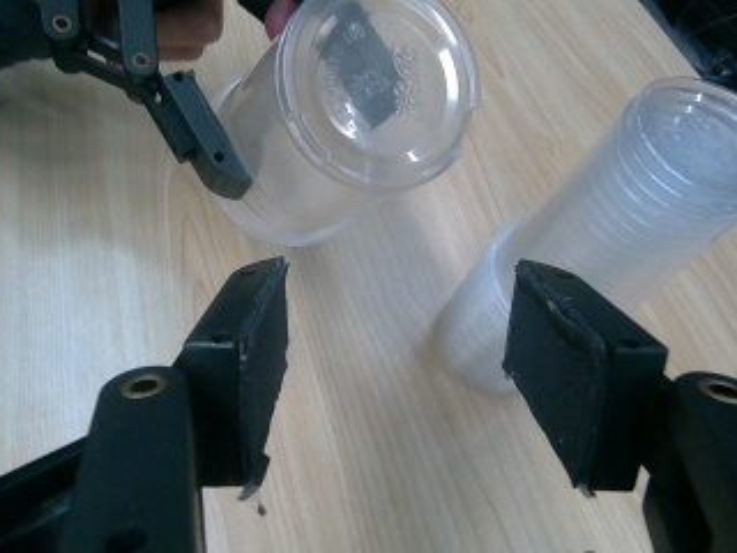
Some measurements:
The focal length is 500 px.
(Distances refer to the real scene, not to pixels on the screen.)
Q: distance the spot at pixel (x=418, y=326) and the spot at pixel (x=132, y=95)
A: It comes to 8.2 inches.
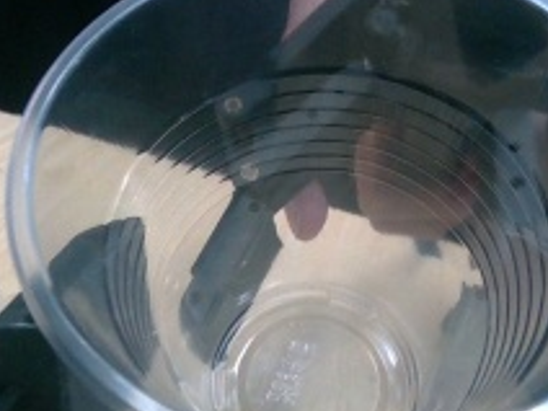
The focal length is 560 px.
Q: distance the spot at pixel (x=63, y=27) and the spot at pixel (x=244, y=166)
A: It comes to 56.6 inches.
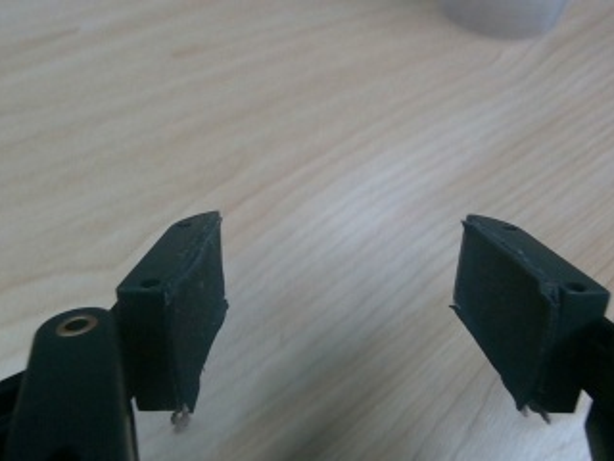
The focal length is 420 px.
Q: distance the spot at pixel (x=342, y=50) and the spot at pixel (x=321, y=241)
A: It comes to 4.8 inches.
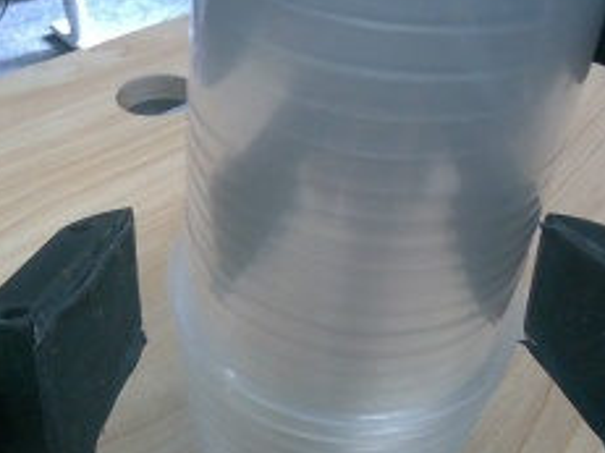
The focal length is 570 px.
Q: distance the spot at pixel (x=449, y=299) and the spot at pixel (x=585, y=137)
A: It comes to 11.6 inches.
